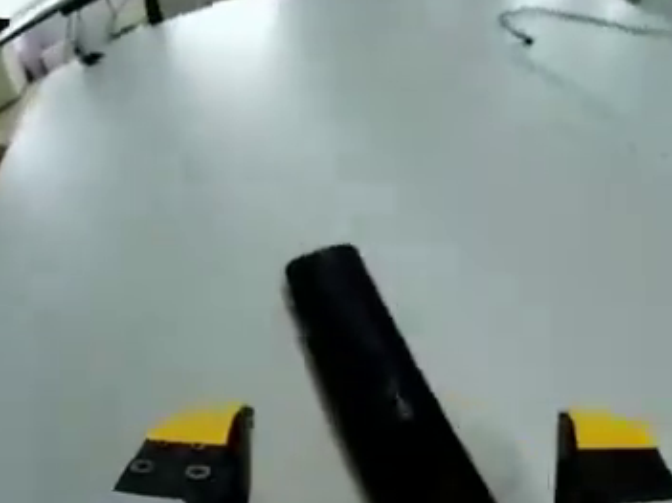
What's the distance to the surface at (295, 502) from the camera position? 13.1 centimetres
Could you check if the slim black remote at pixel (389, 414) is closer to the camera than 7 centimetres? no
In this photo, does the surface at (464, 433) lie less than 32 centimetres from the point the shot was taken from? yes
